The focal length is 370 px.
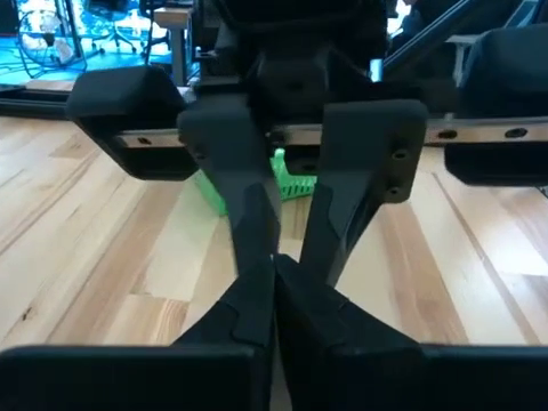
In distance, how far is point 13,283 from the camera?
0.247 meters

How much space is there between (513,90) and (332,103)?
5.5cm

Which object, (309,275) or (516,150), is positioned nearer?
(309,275)

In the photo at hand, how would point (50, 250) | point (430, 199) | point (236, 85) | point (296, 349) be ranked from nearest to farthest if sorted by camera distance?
1. point (296, 349)
2. point (236, 85)
3. point (50, 250)
4. point (430, 199)

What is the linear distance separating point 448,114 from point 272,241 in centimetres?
7.7

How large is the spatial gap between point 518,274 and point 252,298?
29.5cm

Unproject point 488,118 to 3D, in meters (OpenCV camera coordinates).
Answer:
(0.073, -0.030, 0.134)

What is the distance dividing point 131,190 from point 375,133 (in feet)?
0.955

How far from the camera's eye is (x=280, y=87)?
140 millimetres

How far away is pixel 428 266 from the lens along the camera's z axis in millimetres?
298

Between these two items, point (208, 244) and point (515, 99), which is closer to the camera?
point (515, 99)

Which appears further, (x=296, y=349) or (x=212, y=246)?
(x=212, y=246)

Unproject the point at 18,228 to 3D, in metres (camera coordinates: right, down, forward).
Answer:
(-0.220, 0.020, 0.298)

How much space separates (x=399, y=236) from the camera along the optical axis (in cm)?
32.7

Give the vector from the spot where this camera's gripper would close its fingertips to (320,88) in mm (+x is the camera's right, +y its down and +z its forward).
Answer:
(17, -63, 28)

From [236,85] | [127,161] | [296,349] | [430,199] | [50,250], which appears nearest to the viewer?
[296,349]

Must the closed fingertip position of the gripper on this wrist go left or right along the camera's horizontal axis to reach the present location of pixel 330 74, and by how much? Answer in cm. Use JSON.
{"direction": "right", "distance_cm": 2.0}

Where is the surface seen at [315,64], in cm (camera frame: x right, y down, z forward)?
(1.4, -5.0, 13.4)

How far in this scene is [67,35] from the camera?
3622 mm

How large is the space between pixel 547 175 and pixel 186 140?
139 mm

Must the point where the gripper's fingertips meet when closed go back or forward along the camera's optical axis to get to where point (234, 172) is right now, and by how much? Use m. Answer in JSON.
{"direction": "forward", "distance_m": 0.031}

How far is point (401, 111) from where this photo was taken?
13.2 centimetres

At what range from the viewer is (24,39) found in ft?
11.731

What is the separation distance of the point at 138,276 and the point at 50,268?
0.069 m

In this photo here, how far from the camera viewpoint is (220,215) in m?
0.332

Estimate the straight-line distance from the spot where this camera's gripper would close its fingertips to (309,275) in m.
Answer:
0.021

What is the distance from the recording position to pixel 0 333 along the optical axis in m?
0.212
